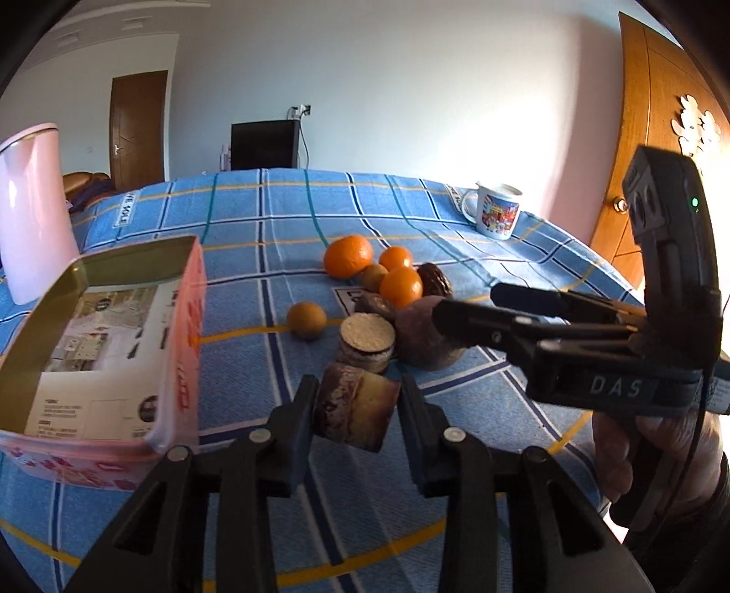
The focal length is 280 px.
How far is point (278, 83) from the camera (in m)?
1.423
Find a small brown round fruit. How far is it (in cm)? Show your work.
Position in the image: (305, 318)
Endpoints: (293, 305), (320, 333)
Size in the image = √((320 - 293)² + (333 - 305)²) = 39 px
True size ≈ 2.6 cm
Distance = focal length · true size / size in the image = 280 · 2.6 / 39 = 18.7 cm
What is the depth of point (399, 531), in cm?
9.4
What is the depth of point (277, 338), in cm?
18.8
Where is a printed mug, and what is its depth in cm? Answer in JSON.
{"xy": [495, 215], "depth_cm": 44.0}
